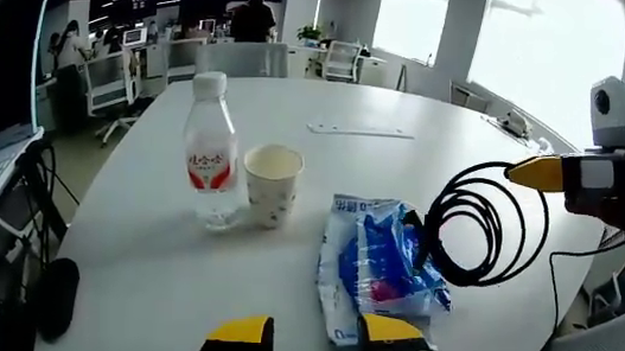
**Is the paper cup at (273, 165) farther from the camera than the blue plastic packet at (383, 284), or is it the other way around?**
The paper cup

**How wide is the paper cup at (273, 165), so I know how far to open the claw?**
49 millimetres

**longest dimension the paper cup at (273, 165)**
99 millimetres

